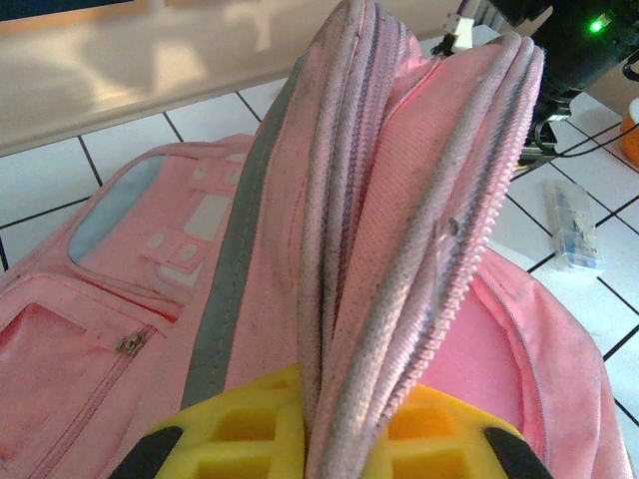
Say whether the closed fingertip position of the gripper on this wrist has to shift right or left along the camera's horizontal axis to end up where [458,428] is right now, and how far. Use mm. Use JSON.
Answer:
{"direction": "right", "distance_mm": 22}

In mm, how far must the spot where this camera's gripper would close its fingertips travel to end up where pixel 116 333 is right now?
259

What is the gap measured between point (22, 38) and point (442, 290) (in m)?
0.501

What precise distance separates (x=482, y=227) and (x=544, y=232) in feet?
1.454

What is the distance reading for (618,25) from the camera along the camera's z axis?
237mm

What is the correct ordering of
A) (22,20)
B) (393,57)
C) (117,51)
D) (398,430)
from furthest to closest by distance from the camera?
(117,51)
(22,20)
(393,57)
(398,430)

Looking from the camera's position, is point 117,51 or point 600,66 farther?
point 117,51

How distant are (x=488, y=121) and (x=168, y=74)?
20.33 inches

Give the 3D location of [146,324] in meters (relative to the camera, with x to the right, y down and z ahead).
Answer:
(-0.131, 0.063, 0.300)

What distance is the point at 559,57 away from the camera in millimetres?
265

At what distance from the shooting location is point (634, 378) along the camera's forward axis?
35.1 centimetres

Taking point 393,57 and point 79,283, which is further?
point 79,283

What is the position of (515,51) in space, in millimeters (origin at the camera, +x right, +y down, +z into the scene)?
(39, -38, 78)

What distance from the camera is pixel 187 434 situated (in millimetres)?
62

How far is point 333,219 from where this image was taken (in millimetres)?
75

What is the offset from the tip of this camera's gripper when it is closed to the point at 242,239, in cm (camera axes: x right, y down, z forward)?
(-2.8, -3.5, 4.5)

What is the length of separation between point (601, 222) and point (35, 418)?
1.914 feet

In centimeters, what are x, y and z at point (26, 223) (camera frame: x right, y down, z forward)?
(-28.3, -1.8, 38.0)

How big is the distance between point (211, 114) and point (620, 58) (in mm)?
412

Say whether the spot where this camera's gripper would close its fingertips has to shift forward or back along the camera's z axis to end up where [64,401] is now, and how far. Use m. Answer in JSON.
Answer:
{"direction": "forward", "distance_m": 0.181}

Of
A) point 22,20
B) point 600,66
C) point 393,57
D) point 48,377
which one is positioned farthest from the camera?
point 22,20

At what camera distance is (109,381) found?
0.281m

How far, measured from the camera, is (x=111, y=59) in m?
0.448

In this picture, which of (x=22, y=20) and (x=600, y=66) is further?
(x=22, y=20)

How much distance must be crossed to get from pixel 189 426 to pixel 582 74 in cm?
31.8

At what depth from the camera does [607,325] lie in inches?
14.95

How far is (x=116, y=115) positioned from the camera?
18.90 inches
